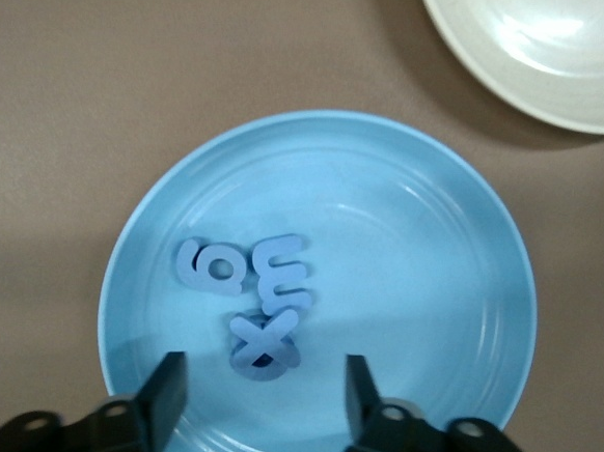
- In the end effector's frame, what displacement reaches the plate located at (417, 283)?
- 7.3 cm to the right; 3.3 cm up; 3.8 cm forward.
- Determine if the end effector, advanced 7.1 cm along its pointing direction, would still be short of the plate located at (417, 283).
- No.
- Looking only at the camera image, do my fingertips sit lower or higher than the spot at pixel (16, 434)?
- Higher.
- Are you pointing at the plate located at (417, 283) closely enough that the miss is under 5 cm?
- No.
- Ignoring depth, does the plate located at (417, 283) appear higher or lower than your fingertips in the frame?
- Higher.
